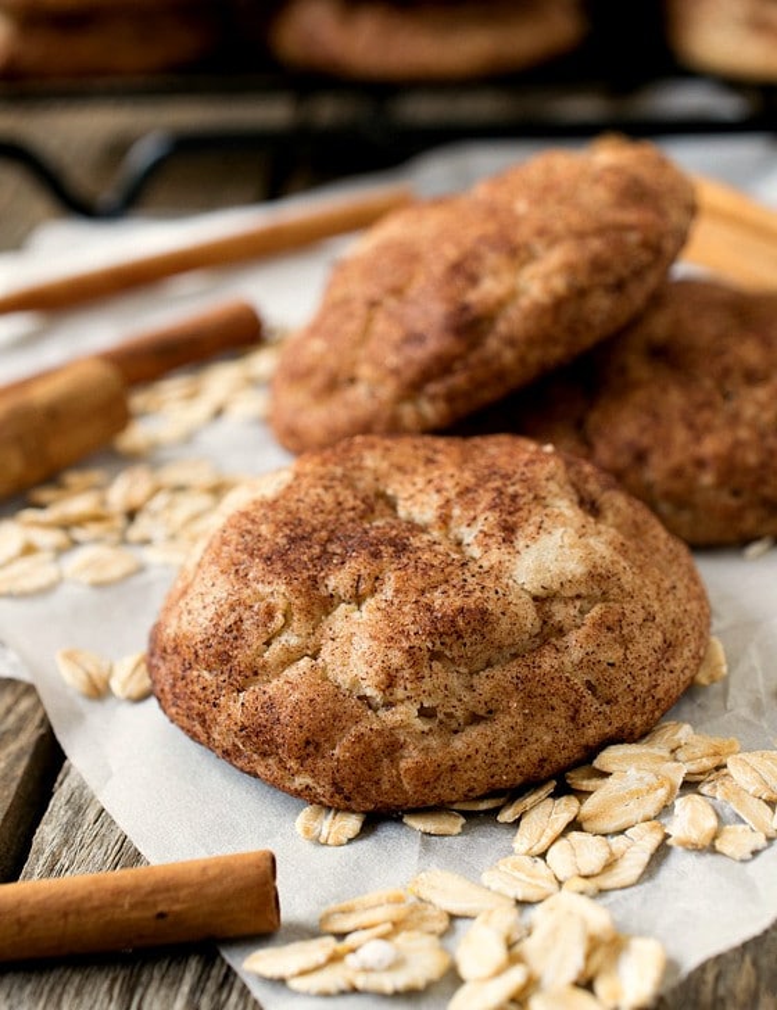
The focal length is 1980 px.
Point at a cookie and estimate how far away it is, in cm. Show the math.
Pixel: (428, 623)
Edges: (149, 652), (702, 590)
Size in the image = √((702 − 149)² + (652 − 590)²) = 556 px
Real size ≈ 7.3 cm
Distance from the camera = focal length × real size ÷ size in the image = 1980 × 7.3 ÷ 556 = 26.0 cm
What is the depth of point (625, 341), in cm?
32.0
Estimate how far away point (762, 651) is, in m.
0.281
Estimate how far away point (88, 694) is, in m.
0.284
